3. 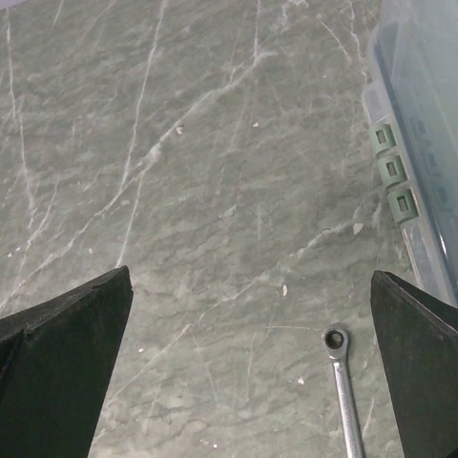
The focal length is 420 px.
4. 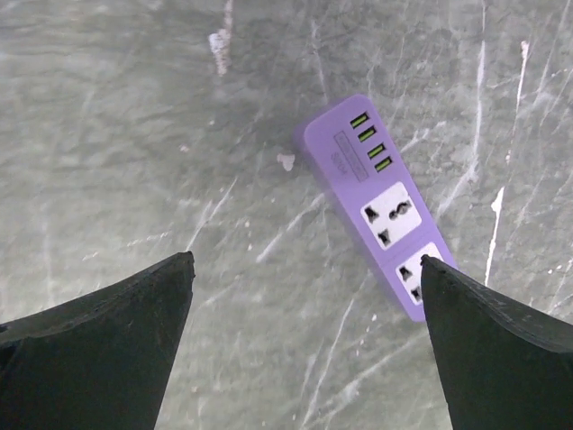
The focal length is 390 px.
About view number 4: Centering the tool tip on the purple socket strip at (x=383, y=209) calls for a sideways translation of 0.04 metres right.
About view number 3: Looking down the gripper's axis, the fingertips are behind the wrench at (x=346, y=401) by 0.01 metres.
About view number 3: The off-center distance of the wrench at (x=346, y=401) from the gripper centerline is 0.06 metres right.
